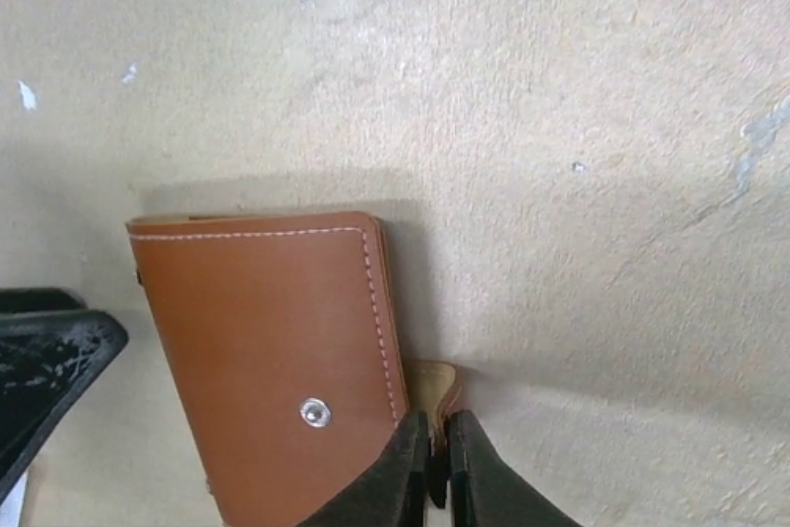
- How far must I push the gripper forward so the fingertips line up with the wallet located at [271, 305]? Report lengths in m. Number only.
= 0.025
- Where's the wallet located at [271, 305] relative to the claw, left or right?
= left
